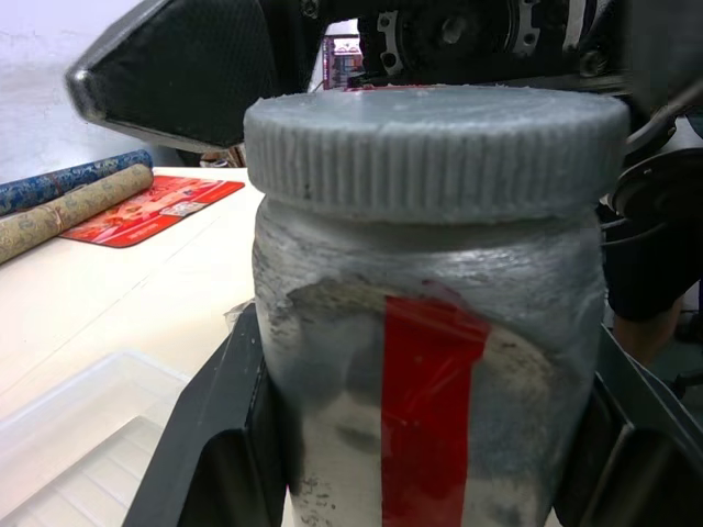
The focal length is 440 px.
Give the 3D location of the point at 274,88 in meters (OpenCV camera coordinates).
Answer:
(-0.017, -0.037, 0.092)

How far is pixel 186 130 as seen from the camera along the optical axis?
0.067 meters

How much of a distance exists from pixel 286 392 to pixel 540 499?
4.2 centimetres

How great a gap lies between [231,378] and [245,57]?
0.188 ft

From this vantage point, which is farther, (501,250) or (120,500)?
(120,500)

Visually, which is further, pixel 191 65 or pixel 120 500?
pixel 120 500

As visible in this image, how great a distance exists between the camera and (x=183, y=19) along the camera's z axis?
64mm

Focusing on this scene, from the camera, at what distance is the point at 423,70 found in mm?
120

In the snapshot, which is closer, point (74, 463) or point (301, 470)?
point (301, 470)

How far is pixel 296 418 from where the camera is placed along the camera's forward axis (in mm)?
64

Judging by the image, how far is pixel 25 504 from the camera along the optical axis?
8.71 inches

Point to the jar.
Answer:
(427,405)

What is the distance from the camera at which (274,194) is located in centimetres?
5.6

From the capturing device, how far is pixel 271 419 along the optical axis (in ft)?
0.215

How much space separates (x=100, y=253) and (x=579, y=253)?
562mm

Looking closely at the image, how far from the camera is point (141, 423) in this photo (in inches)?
10.39

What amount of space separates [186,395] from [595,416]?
5.9 centimetres

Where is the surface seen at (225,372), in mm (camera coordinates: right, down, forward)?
(-20, 17, 66)
